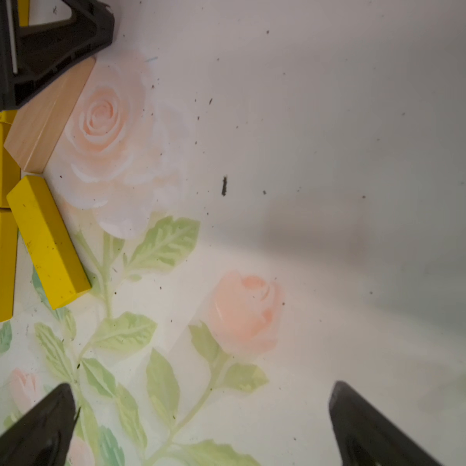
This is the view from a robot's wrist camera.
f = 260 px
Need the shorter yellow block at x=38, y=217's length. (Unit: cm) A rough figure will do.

9cm.

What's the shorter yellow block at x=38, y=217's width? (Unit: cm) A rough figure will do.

3cm.

